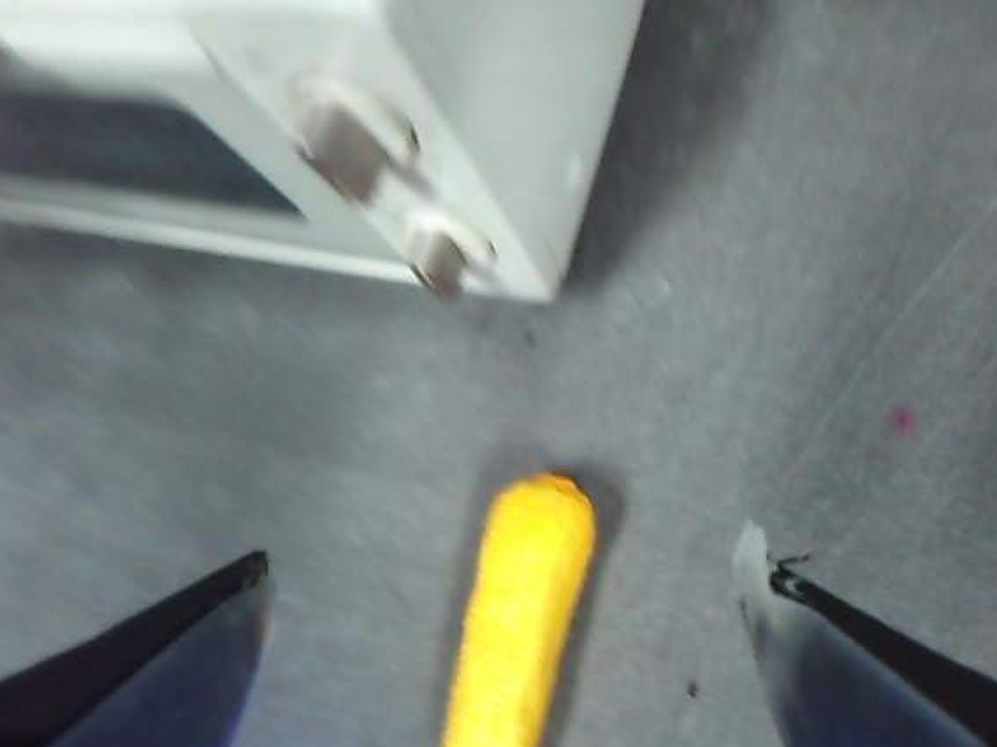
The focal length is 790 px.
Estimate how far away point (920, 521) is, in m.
0.30
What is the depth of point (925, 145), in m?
0.34
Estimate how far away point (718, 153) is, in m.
0.36
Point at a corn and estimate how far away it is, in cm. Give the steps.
Position in the image: (537, 549)
Edges: (463, 636), (558, 662)
Apparent size = √((558 - 463)² + (662 - 636)²) = 98 px
Actual size ≈ 3.8 cm
Depth = focal length × actual size / apparent size = 790 × 3.8 / 98 = 30.6 cm
